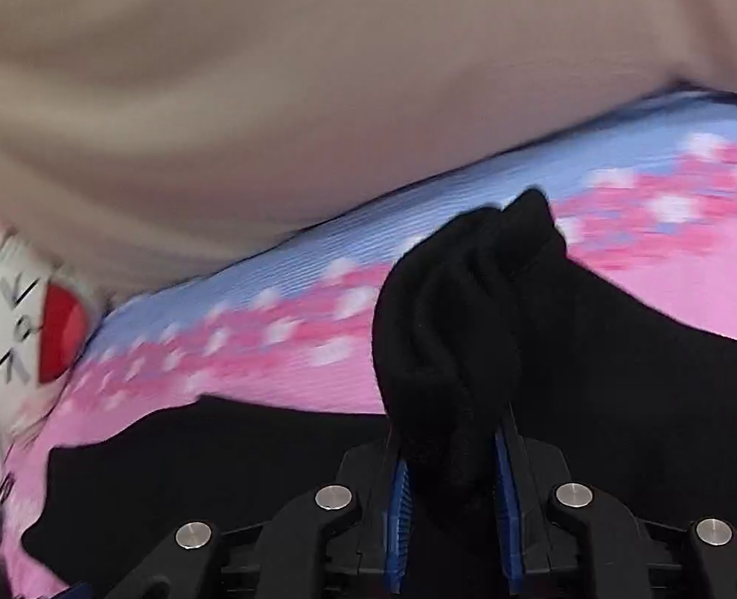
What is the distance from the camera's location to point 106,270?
674 mm

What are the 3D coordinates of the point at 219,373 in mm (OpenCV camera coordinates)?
(-158, 76, 463)

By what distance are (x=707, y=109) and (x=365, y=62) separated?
0.32 metres

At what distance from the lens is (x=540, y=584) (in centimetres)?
6.2

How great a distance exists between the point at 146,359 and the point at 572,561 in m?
0.64

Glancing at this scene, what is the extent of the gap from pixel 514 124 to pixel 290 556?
40.2 cm

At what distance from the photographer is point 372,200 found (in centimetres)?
51.2

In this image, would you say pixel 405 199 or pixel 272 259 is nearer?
pixel 405 199

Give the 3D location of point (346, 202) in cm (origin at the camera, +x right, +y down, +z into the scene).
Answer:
(-2.5, -10.4, 49.3)

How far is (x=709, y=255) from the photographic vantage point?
0.811 ft

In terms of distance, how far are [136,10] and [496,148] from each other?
356mm

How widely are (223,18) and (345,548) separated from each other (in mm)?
352

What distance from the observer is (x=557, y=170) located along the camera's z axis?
1.259ft

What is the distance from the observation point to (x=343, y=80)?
1.082 feet

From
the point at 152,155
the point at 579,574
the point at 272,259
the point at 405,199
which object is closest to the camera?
the point at 579,574

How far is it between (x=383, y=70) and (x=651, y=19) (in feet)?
0.72

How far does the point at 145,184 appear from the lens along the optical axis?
1.478ft

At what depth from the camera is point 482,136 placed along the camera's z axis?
0.40 metres

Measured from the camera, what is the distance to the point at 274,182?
442 mm

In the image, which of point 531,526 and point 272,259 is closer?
point 531,526

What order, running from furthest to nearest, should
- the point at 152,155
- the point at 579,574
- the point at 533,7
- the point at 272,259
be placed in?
the point at 272,259, the point at 152,155, the point at 533,7, the point at 579,574

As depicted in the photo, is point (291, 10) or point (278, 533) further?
point (291, 10)

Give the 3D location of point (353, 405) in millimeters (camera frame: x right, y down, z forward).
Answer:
(-12, 77, 334)
